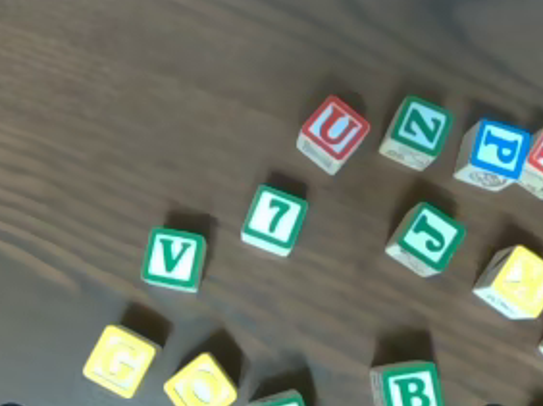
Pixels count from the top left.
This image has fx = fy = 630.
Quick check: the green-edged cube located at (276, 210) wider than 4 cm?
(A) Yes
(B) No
B

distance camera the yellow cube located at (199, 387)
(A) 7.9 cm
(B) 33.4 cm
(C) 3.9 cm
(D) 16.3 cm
B

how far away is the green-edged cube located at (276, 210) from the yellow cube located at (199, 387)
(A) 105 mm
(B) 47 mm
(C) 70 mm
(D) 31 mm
A

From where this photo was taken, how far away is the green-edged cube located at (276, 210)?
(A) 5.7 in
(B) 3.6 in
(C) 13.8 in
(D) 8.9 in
C

